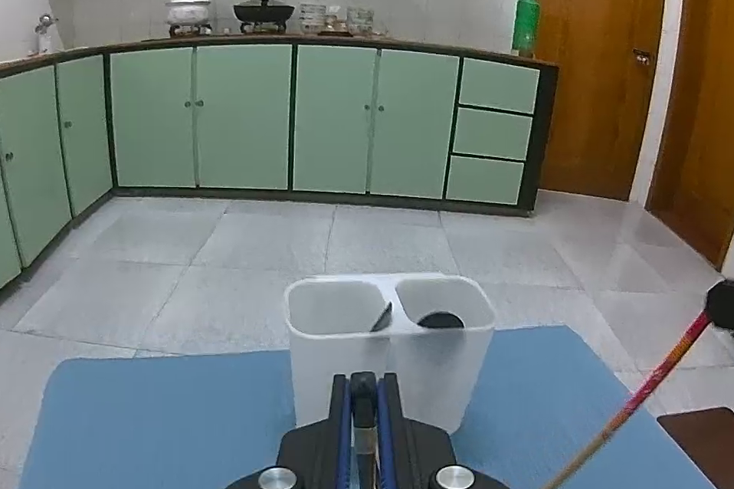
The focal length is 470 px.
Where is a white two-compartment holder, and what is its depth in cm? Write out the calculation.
Position in the image: (389, 358)
Edge pixels: (288, 344), (486, 355)
Apparent span = √((486 - 288)² + (355 - 344)²) = 198 px
True span ≈ 14.1 cm
Distance from the camera = focal length · true span / apparent span = 470 · 14.1 / 198 = 33.5 cm
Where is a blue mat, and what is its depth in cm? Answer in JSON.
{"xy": [179, 434], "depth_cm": 35.8}
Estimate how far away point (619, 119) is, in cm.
249.3
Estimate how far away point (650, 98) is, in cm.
241.7
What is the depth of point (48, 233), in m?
1.556
